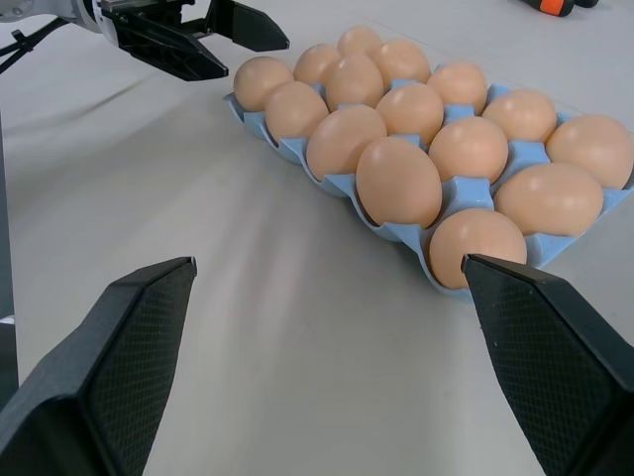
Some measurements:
How wide does the hand have to open to take the egg at 399,188? [centimeters] Answer: 4.1 cm
Camera distance of the egg at 399,188? [centimeters] Answer: 18.8 cm
